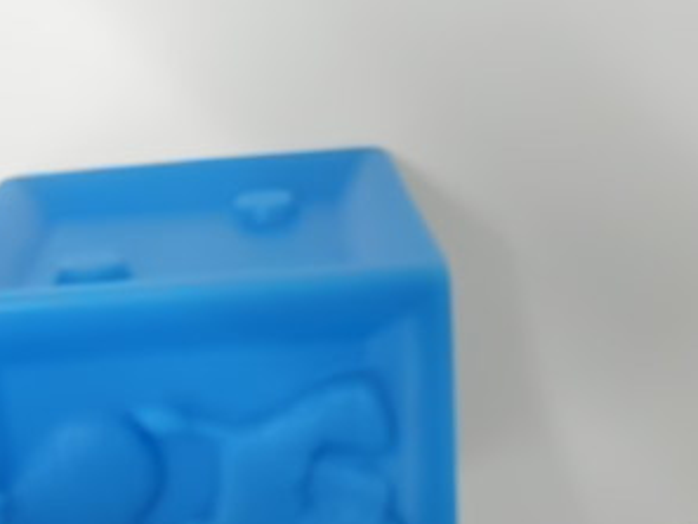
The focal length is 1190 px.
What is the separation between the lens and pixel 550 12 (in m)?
0.163

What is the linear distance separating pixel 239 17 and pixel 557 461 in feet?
0.263

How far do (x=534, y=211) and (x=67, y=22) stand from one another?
69mm

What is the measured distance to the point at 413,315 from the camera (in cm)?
11.9

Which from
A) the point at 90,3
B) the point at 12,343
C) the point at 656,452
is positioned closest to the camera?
the point at 12,343

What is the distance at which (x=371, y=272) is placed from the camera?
0.390 feet

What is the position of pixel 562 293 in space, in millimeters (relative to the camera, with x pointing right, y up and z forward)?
(30, -4, 174)

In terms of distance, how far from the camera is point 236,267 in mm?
121

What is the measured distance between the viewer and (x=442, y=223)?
0.169 m

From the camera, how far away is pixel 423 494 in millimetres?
124

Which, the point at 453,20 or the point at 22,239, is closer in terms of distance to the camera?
the point at 22,239

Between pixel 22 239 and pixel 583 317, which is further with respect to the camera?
pixel 583 317

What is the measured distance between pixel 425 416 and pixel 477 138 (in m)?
0.056

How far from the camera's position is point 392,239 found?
129 mm

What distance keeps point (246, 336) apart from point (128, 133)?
5.3cm

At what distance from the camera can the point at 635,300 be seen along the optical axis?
0.576 feet

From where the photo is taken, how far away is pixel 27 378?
0.387 feet

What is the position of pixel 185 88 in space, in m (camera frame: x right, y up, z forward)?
(-0.022, 0.024, 0.160)

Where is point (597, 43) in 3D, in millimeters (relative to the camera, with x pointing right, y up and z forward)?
(33, 29, 164)

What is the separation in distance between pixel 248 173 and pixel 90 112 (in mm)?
24

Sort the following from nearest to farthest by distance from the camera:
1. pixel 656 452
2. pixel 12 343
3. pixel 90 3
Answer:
pixel 12 343 < pixel 90 3 < pixel 656 452
